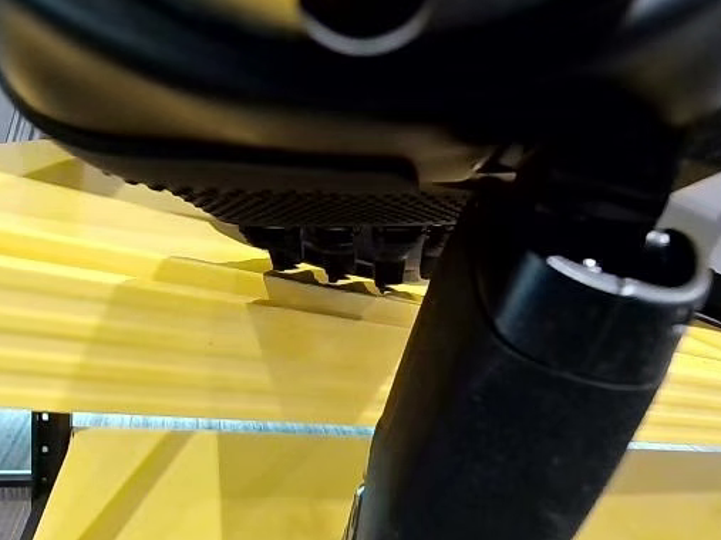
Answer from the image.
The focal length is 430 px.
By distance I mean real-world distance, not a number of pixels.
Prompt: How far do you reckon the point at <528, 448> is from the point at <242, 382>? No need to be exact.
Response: 0.07 metres

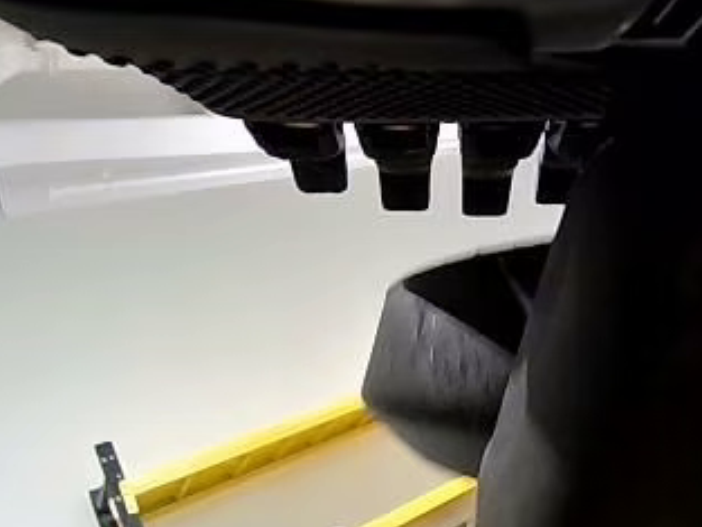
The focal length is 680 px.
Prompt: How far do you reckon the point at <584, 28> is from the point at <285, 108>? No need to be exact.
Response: 0.04 metres

